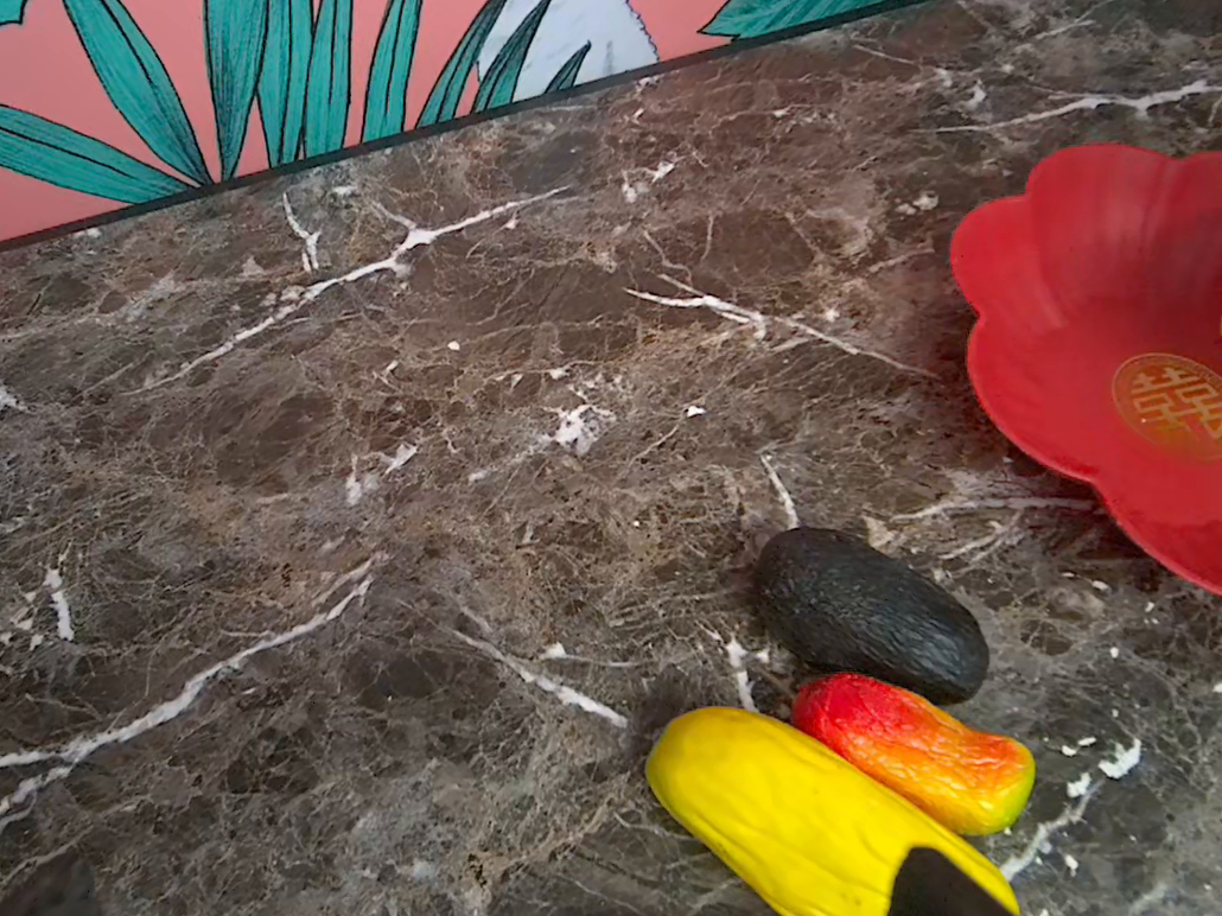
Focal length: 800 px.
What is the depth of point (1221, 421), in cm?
38.1
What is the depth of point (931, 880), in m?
0.089
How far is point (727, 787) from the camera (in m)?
0.283
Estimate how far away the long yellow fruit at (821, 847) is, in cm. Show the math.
Physical size ≈ 5.3 cm
Edges: (777, 911), (870, 779)
Size in pixels = √((870 - 777)² + (911 - 779)²) = 161 px
Depth = focal length · physical size / size in pixels = 800 · 5.3 / 161 = 26.3 cm
